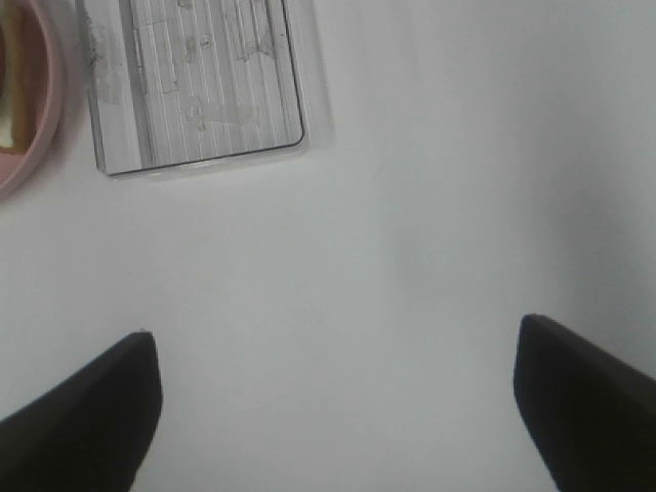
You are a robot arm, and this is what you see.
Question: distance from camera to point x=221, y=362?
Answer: 35.7 centimetres

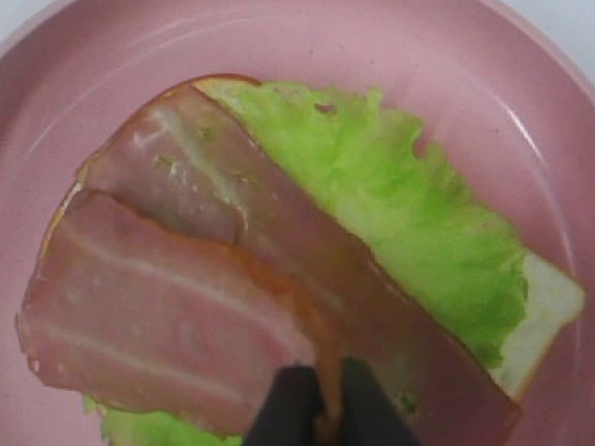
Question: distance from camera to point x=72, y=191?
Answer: 20.5 centimetres

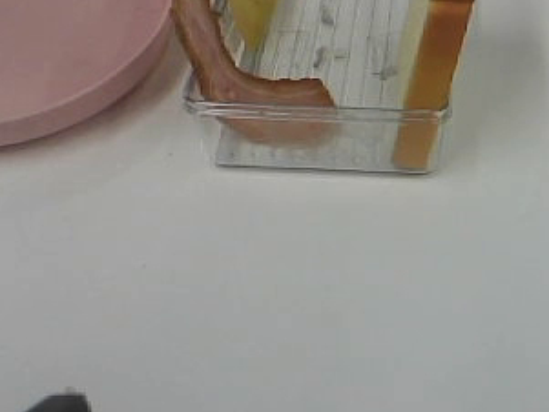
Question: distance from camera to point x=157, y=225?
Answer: 46.7 centimetres

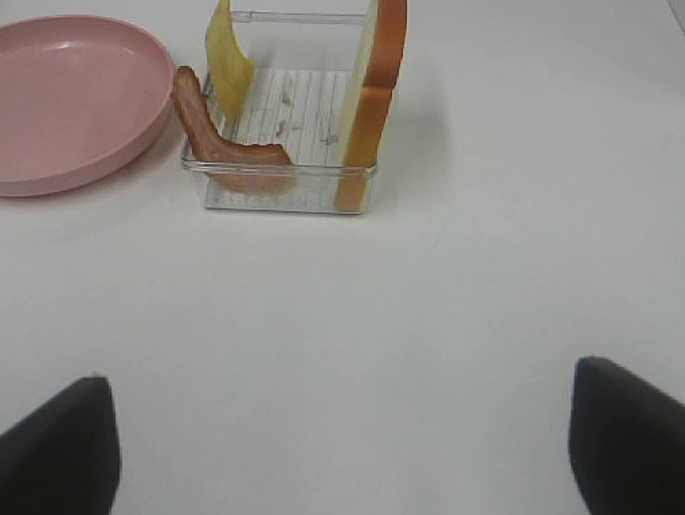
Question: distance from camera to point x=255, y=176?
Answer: 44.7 centimetres

